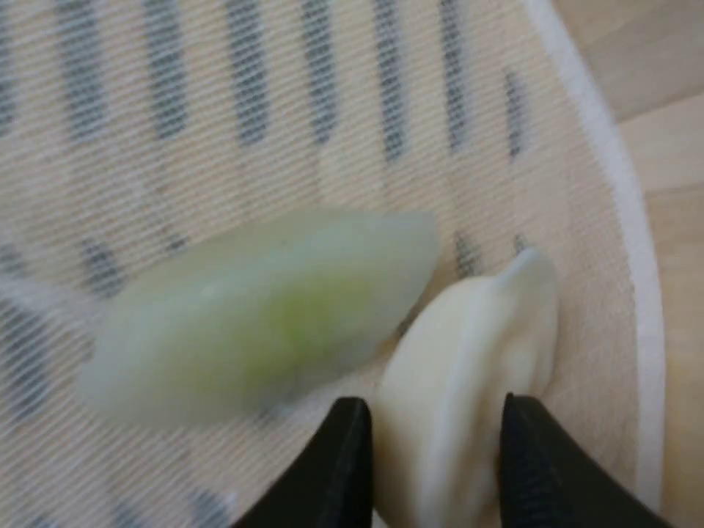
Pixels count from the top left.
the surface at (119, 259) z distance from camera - 12 centimetres
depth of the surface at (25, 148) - 11 centimetres
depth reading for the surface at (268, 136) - 13 centimetres
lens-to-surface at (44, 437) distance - 11 centimetres
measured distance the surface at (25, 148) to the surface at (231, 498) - 7 centimetres
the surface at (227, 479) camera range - 12 centimetres
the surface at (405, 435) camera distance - 12 centimetres
